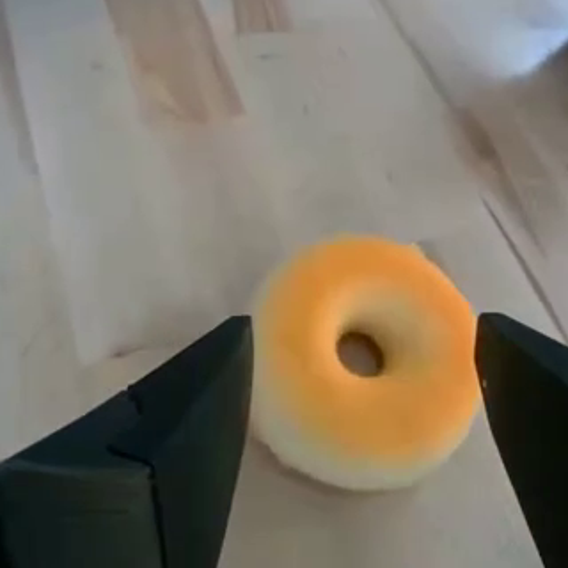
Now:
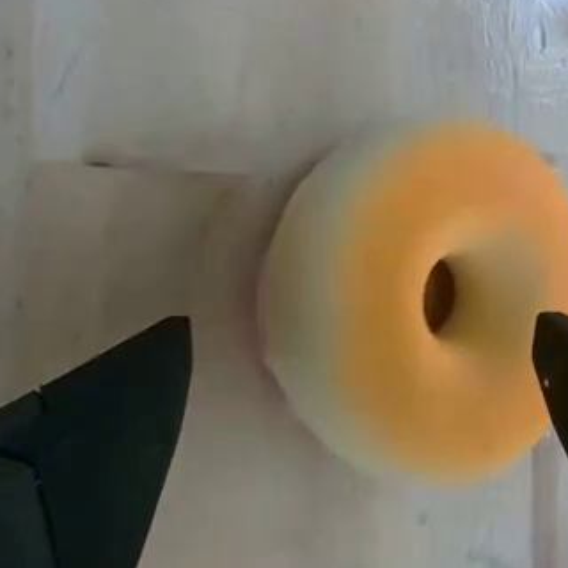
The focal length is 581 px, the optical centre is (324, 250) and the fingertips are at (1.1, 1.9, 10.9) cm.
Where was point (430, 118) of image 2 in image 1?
[310, 244]
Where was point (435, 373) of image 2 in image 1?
[361, 396]
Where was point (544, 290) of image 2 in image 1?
[426, 321]
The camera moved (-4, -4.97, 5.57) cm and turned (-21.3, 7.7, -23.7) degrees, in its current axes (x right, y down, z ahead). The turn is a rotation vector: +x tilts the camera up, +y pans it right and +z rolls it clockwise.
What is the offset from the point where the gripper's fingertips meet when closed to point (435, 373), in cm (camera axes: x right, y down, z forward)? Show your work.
Match in image 1: (361, 396)
Lens distortion: small
Without the rotation = (361, 396) rotated by (21.3, -7.7, 23.7) degrees = (268, 169)
Parallax in y = 169 - 373 = -204 px
Pixels from centre = 169 - 250 = -81 px
Depth = (focal length * move down - pixels from centre * move ahead) / parallax = (581 * (-4.97) - (-81) * 5.57) / (-204) = (-2887.57 - (-451.17)) / (-204) = -2436.4 / (-204) = 11.9 cm
Right of the camera = (x - centre x) * depth / focal length = (435 - 324) * 11.9 / 581 = 2.3 cm
Down from the camera = (y - centre y) * depth / focal length = (373 - 250) * 11.9 / 581 = 2.5 cm
Offset = (right, down, depth) - fingertips = (2.3, 2.5, 11.9) - (1.1, 1.9, 10.9) = (1.2, 0.6, 1.0) cm
Between the fingers? maybe
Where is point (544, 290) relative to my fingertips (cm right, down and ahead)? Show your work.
Match in image 1: (426, 321)
Lens distortion: small
Without the rotation = (426, 321) rotated by (21.3, -7.7, 23.7) degrees = (357, 128)
Parallax in x = 357 - 544 = -187 px
Pixels from centre = 357 - 324 = 33 px
Depth = (focal length * move right - pixels from centre * move ahead) / parallax = (581 * (-4) - 33 * 5.57) / (-187) = (-2324 - 183.81) / (-187) = -2507.81 / (-187) = 13.4 cm
Right of the camera = (x - centre x) * depth / focal length = (544 - 324) * 13.4 / 581 = 5.1 cm
Down from the camera = (y - centre y) * depth / focal length = (290 - 250) * 13.4 / 581 = 0.9 cm
Offset = (right, down, depth) - fingertips = (5.1, 0.9, 13.4) - (1.1, 1.9, 10.9) = (4.0, -1.0, 2.5) cm
Between the fingers? no
